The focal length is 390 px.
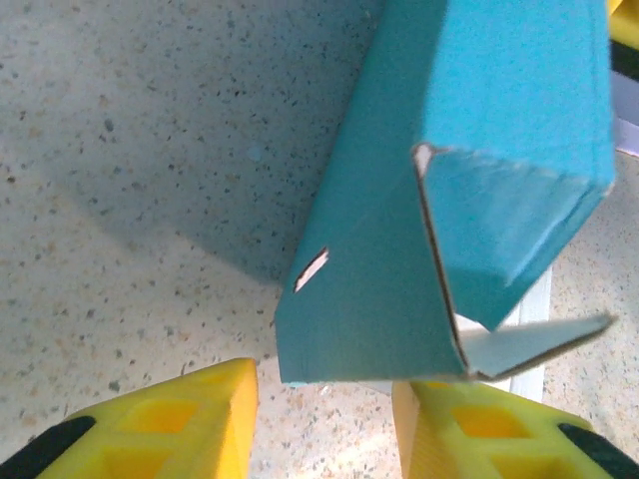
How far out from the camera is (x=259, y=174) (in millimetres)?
190

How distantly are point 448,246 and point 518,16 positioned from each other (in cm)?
3.9

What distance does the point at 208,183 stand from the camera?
0.177 metres

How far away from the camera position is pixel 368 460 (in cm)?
18.7

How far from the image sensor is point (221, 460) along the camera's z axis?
0.215 ft

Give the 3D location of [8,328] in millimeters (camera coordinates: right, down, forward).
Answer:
(-108, 31, 134)

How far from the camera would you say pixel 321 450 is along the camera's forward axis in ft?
0.581

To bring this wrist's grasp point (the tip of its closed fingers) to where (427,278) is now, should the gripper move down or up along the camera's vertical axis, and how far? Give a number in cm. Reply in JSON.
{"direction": "up", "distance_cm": 2.8}

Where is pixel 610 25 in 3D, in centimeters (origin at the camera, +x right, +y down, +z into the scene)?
(6.8, -5.0, 9.0)

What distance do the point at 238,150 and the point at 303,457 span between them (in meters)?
0.145

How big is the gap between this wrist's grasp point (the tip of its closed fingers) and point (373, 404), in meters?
0.115

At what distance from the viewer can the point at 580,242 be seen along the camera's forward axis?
1.019 feet

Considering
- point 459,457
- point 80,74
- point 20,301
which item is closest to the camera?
point 459,457

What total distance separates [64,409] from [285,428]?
0.086 metres

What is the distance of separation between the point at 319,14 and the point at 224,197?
132 mm

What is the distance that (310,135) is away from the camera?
0.684 ft

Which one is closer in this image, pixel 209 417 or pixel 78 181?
pixel 209 417

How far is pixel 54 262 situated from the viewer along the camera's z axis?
0.471 feet

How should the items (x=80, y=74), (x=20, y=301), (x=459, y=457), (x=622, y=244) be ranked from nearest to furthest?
(x=459, y=457) < (x=20, y=301) < (x=80, y=74) < (x=622, y=244)

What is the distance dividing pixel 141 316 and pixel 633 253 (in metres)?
0.404

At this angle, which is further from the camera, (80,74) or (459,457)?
(80,74)

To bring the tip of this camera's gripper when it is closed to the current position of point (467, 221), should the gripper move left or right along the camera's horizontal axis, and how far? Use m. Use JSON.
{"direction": "right", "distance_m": 0.023}

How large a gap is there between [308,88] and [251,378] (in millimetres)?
172

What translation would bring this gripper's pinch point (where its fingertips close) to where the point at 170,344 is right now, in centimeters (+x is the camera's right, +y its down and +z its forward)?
(-6.2, 0.9, 6.3)

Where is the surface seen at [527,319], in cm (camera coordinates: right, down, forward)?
(14.1, 5.5, 26.1)

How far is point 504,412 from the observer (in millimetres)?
68

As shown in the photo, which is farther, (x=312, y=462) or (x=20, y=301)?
(x=312, y=462)
